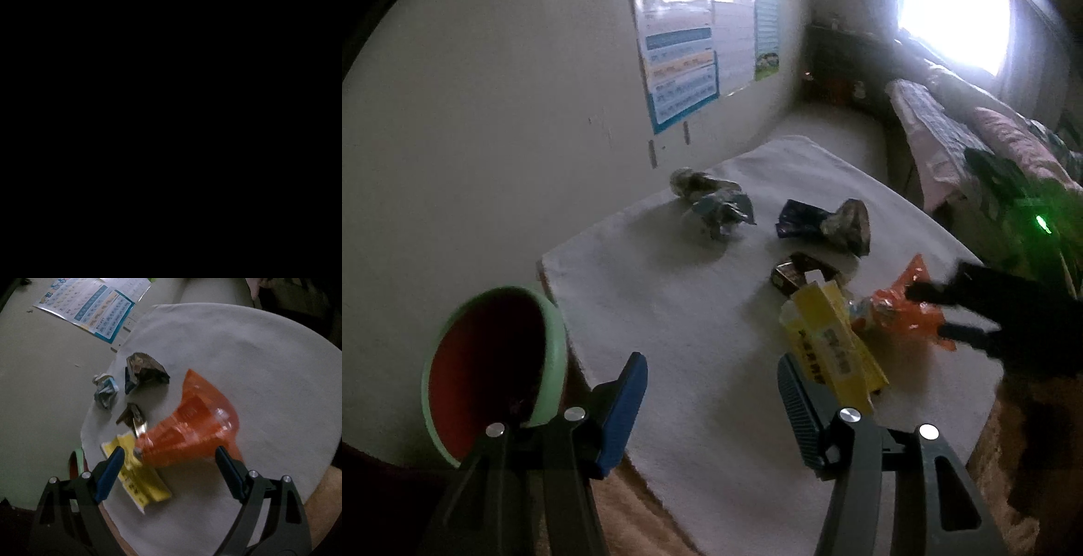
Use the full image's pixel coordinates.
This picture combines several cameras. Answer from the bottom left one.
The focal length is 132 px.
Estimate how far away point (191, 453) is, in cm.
12.1
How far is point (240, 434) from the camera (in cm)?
13.2
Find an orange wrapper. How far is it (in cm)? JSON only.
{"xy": [197, 427], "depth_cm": 12.5}
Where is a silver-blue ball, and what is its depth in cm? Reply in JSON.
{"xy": [106, 391], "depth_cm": 28.4}
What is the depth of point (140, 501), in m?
0.142
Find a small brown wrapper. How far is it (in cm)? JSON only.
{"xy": [130, 417], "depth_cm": 21.7}
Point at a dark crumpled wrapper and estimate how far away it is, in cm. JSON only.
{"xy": [143, 369], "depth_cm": 19.8}
